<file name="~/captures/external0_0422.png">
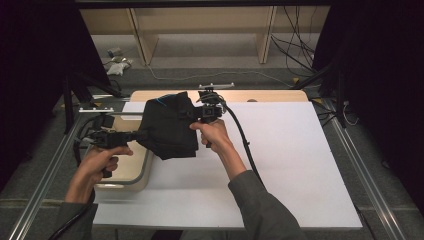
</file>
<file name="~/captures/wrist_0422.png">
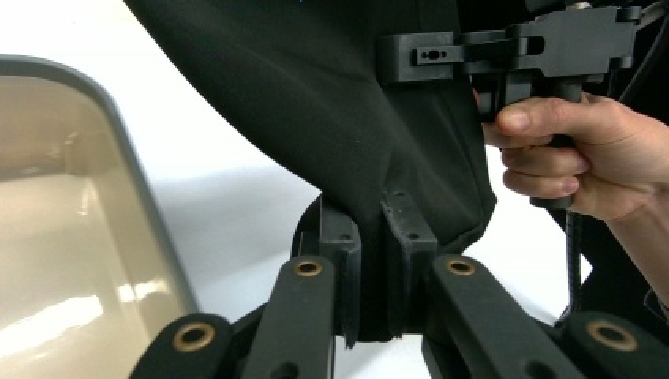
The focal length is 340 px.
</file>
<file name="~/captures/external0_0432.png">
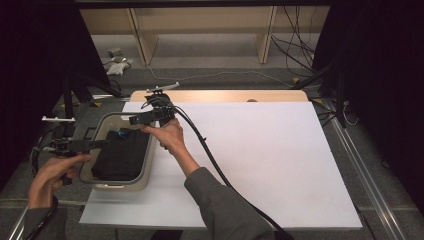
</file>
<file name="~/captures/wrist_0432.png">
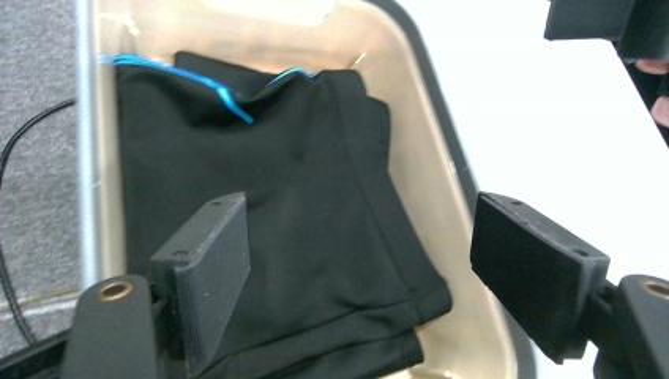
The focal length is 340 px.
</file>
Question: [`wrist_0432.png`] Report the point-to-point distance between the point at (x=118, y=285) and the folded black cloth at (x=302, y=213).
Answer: Roughly 15.7 cm

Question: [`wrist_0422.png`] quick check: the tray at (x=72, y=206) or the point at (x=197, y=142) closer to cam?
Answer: The tray at (x=72, y=206)

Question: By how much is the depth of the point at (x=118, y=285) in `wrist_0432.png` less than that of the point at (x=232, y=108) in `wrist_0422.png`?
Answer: 3.1 cm

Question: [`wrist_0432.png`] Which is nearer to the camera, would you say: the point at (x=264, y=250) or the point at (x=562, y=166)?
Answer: The point at (x=264, y=250)

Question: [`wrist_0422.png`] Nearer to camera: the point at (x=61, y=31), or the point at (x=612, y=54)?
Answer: The point at (x=612, y=54)

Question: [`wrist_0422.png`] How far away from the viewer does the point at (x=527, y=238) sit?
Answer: Roughly 52.9 cm

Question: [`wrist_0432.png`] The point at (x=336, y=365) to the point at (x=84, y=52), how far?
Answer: Roughly 18.5 cm

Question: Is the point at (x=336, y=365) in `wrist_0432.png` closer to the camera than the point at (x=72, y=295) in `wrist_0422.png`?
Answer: Yes

